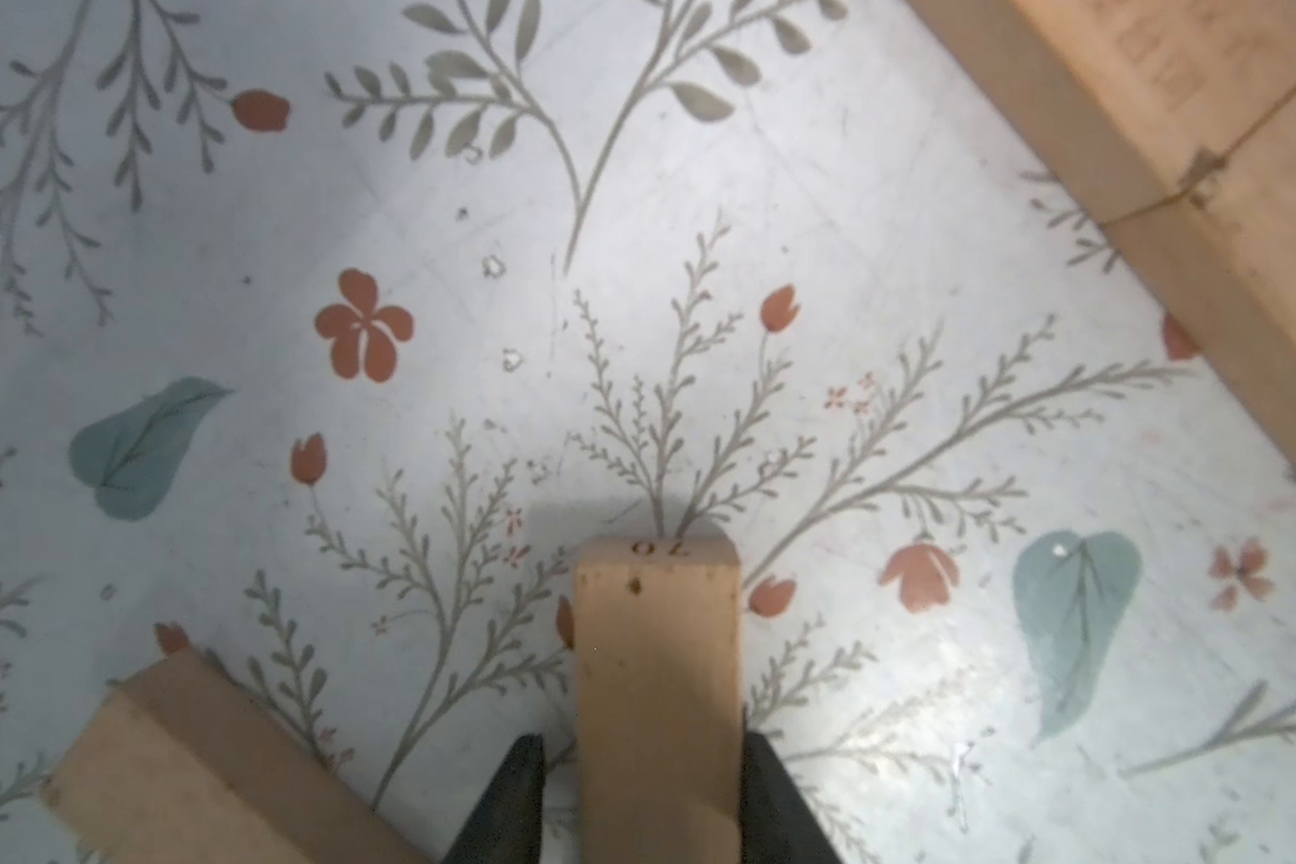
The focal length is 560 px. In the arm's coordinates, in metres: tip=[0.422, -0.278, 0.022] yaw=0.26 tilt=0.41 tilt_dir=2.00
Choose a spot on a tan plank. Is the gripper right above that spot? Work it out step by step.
Tan plank: pixel (654, 590)
Where the gripper would land: (635, 761)
Offset right in the image: about 0.003 m
Offset up in the image: about 0.032 m
Image right, in the arm's axes = (cos(yaw), sin(yaw)) = (cos(0.26), sin(0.26)) = (0.966, 0.257)
Image up, in the arm's axes = (-sin(yaw), cos(yaw)) = (-0.257, 0.966)
Move = offset right * image right + offset up * image up = 0.003 * (0.966, 0.257) + 0.032 * (-0.257, 0.966) = (-0.005, 0.032) m
Target = tip + move = (0.422, -0.278) + (-0.005, 0.032) = (0.417, -0.246) m
Distance to move = sqrt((-0.005)^2 + 0.032^2) = 0.032 m
Lined up (within 0.02 m)? 0.032 >= 0.02, so no
